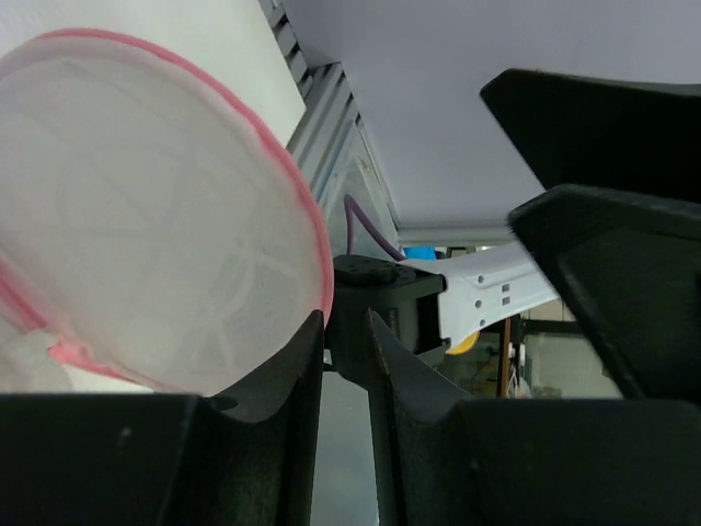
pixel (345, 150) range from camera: 51.5 centimetres
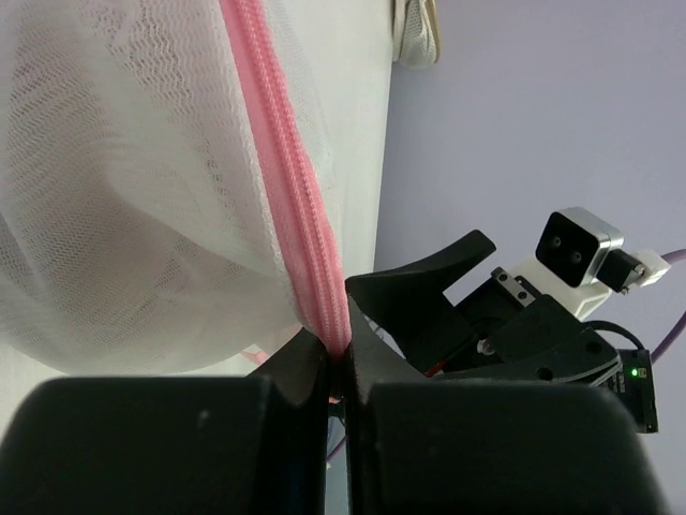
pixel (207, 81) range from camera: 10.9 centimetres
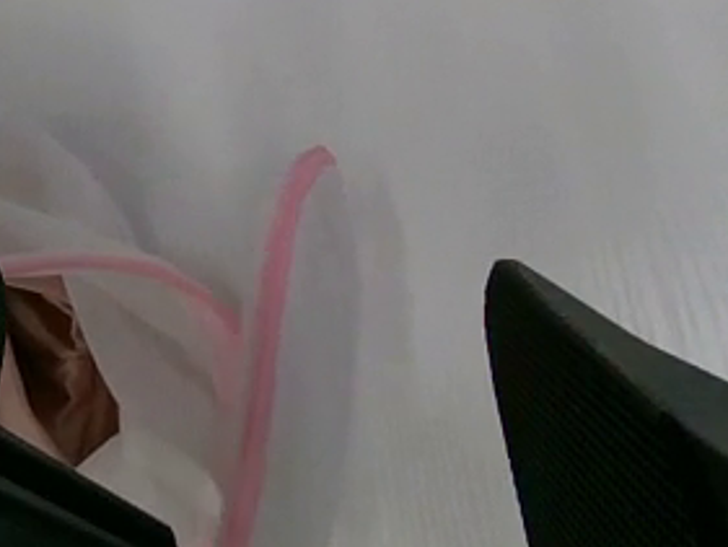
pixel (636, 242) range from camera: 35.6 centimetres
